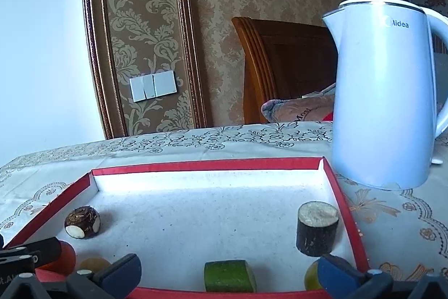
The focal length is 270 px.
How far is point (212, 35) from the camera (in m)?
1.032
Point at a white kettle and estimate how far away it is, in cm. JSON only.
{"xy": [389, 106], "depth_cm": 25.8}
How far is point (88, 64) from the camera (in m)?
0.764
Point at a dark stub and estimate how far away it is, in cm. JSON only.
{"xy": [317, 229], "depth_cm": 19.2}
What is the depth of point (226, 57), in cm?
110.2
